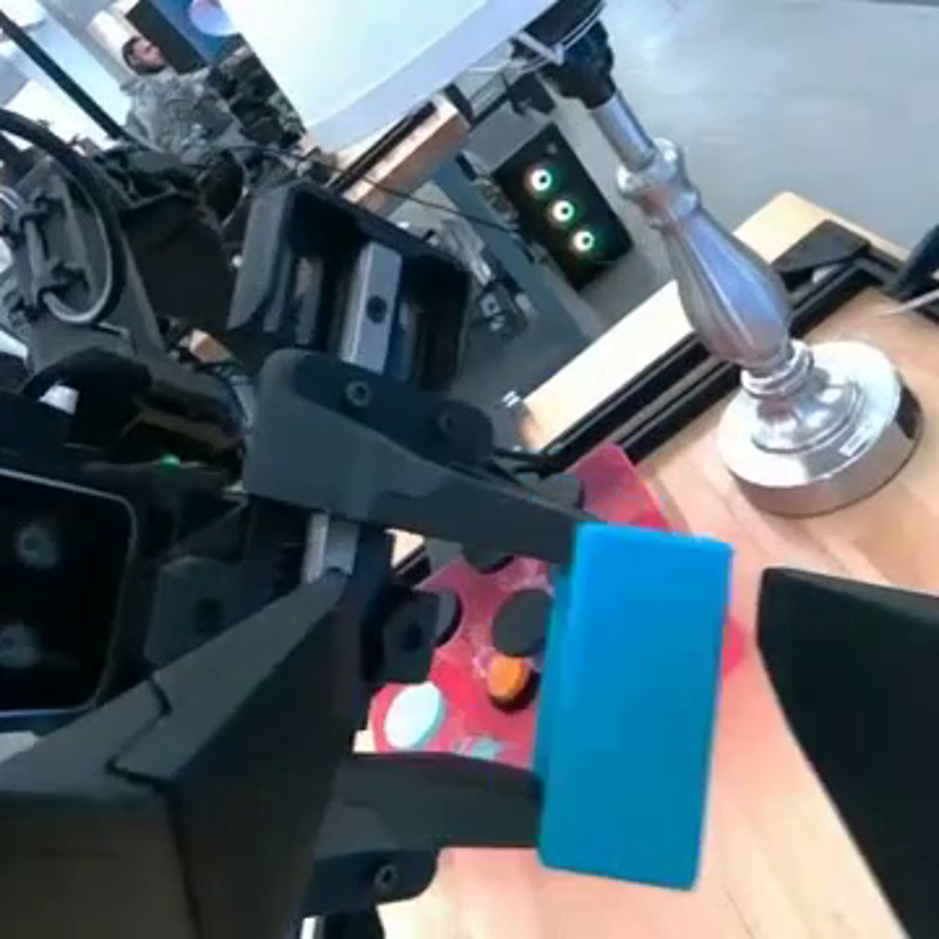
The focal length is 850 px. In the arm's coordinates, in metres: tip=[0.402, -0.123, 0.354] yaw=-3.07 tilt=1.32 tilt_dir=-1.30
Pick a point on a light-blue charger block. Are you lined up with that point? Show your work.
Light-blue charger block: at (635, 642)
Spot straight below the gripper: (572, 612)
Error right in the picture ≈ 0.006 m
Error up in the picture ≈ -0.005 m
Picture right, in the arm's axes = (cos(yaw), sin(yaw)) = (cos(-3.07), sin(-3.07)) = (-0.997, -0.072)
Picture up, in the arm's axes = (-sin(yaw), cos(yaw)) = (0.072, -0.997)
Move = error right · picture right + error up · picture up = 0.006 · (-0.997, -0.072) + (-0.005) · (0.072, -0.997) = (-0.006, 0.005) m
Goal = tip + move = (0.402, -0.123) + (-0.006, 0.005) = (0.396, -0.118) m
Length of the move = √((-0.006)² + 0.005²) = 0.008 m
Lined up (within 0.02 m)? 0.008 < 0.02, so yes
